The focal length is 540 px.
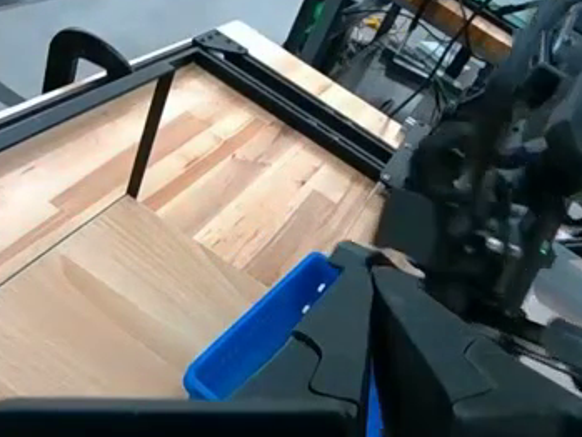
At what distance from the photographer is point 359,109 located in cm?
81.1

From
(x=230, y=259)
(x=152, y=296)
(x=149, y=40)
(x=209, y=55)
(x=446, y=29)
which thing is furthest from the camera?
(x=149, y=40)

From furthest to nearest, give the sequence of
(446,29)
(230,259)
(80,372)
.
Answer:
(446,29), (230,259), (80,372)

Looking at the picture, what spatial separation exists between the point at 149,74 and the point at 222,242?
200 mm

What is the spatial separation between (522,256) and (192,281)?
0.257m

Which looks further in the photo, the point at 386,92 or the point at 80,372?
the point at 386,92

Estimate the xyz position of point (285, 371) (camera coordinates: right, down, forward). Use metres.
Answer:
(0.000, 0.018, 0.065)

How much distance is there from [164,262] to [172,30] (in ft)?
7.368

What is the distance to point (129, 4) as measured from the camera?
2.470 metres

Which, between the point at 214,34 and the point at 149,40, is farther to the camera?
the point at 149,40

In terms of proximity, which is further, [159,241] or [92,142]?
[92,142]

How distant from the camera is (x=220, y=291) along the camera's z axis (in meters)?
0.438

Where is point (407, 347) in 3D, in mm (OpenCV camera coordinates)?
(16, 18, 75)

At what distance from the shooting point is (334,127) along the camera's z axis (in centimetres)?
74.2

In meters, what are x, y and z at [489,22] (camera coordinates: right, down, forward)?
(0.583, -0.575, 1.523)

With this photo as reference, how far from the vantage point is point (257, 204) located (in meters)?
0.592

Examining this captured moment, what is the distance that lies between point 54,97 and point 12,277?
248 millimetres

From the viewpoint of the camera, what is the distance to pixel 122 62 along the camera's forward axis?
2.021 ft

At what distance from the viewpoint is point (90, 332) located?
0.375 m

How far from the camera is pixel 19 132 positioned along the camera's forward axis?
28.6 centimetres

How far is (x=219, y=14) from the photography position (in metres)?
2.719

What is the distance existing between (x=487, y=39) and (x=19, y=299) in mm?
1439

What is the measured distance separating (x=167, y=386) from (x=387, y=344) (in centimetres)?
31.4
